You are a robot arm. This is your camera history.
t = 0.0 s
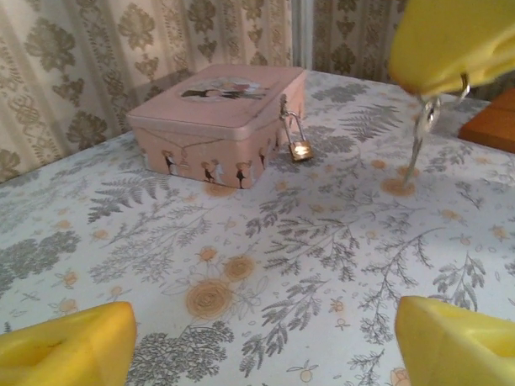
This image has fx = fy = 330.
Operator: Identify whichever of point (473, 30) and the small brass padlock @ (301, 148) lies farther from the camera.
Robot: the small brass padlock @ (301, 148)
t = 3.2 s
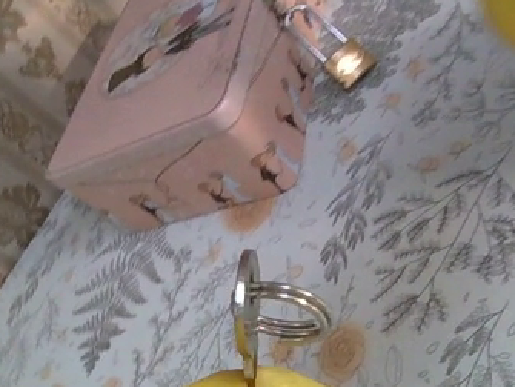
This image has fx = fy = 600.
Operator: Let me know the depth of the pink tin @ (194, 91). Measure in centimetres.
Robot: approximately 38.6cm
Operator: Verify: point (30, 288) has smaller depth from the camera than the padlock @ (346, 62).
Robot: no
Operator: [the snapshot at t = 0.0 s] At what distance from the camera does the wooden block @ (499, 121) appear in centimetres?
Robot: approximately 48.3cm
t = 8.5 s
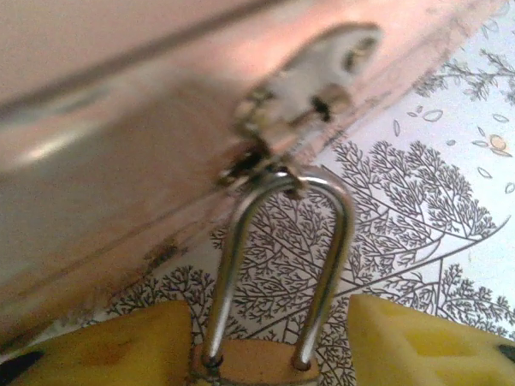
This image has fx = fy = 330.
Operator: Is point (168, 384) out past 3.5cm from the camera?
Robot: yes
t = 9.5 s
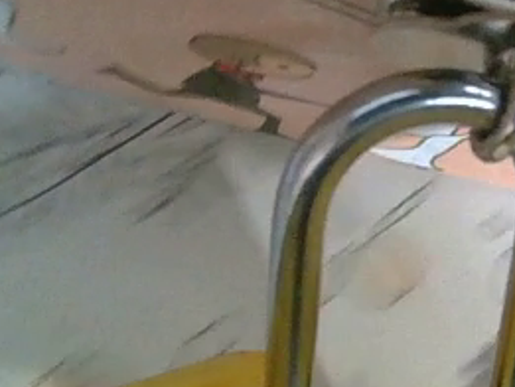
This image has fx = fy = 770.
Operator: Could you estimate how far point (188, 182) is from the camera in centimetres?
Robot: approximately 11.1cm
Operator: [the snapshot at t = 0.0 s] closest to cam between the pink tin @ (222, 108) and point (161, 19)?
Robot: the pink tin @ (222, 108)
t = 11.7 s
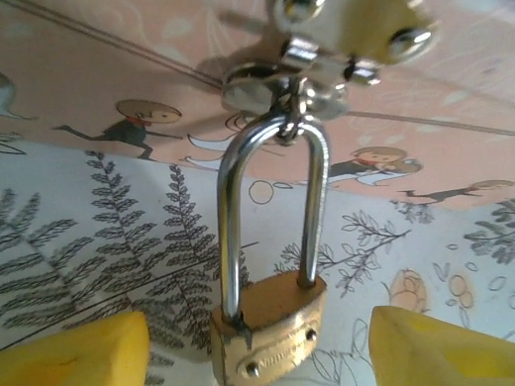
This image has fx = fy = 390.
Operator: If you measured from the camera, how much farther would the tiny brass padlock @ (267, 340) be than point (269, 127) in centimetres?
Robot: approximately 2.3cm
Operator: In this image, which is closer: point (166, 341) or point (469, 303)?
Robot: point (166, 341)
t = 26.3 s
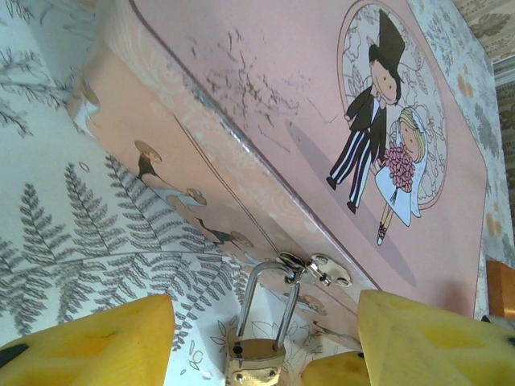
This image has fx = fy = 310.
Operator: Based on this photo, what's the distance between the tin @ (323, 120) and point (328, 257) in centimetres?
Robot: approximately 5.3cm
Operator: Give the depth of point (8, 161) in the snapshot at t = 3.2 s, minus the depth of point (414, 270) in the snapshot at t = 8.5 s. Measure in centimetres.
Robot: 46.6cm
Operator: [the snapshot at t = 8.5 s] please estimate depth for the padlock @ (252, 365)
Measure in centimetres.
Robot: approximately 8.2cm
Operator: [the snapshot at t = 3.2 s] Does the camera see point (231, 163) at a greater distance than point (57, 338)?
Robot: no
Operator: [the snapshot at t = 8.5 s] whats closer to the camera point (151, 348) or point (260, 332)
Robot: point (151, 348)
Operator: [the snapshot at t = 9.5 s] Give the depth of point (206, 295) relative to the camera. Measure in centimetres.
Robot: approximately 10.8cm
